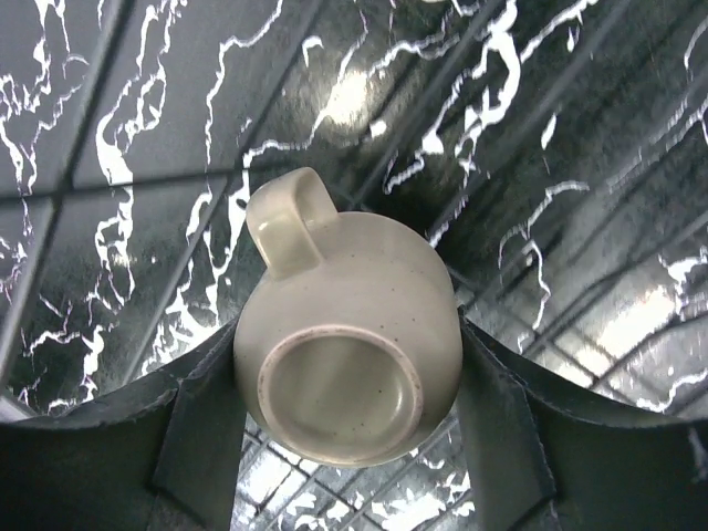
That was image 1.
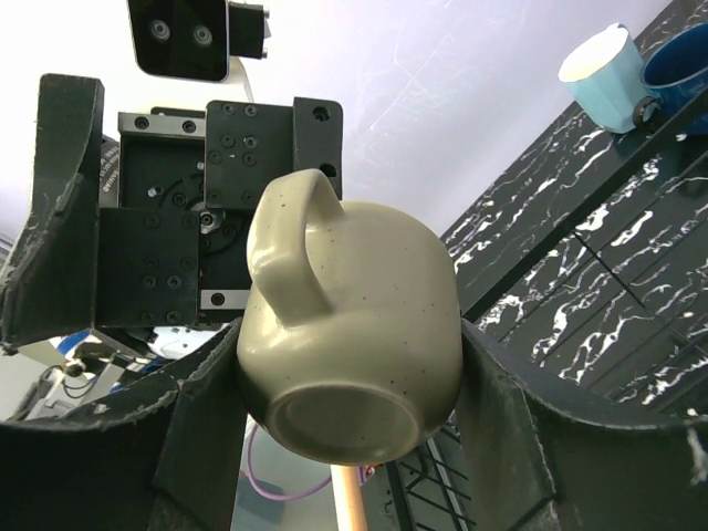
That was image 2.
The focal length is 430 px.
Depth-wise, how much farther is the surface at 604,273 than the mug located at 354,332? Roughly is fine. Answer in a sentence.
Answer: The surface at 604,273 sits deeper in the scene than the mug located at 354,332, by 38 centimeters.
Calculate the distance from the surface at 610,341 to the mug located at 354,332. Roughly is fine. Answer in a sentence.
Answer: The distance from the surface at 610,341 to the mug located at 354,332 is 42 centimeters.
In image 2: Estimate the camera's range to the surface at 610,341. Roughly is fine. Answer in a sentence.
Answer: Seen from the camera, the surface at 610,341 lies at a depth of 42 centimeters.
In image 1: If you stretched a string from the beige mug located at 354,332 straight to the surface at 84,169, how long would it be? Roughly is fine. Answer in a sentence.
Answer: The Euclidean distance from the beige mug located at 354,332 to the surface at 84,169 measures 17 centimeters.
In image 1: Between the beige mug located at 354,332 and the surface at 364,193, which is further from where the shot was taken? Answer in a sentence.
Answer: Seen from the camera, of the surface at 364,193 and the beige mug located at 354,332 the further one is the surface at 364,193.
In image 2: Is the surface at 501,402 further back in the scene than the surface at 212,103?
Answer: No
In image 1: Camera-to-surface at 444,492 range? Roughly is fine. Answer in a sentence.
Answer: Along the camera's viewing axis, the surface at 444,492 is 21 centimeters out.
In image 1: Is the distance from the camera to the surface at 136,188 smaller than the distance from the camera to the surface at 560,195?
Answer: No
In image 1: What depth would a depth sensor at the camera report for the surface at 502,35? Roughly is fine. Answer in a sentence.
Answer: From where the picture was taken, the surface at 502,35 is about 14 centimeters away.
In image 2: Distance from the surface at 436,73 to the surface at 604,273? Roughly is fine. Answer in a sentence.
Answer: A straight line from the surface at 604,273 to the surface at 436,73 would be 40 centimeters long.
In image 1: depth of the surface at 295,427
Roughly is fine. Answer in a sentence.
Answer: The surface at 295,427 has a depth from the camera of 11 centimeters.
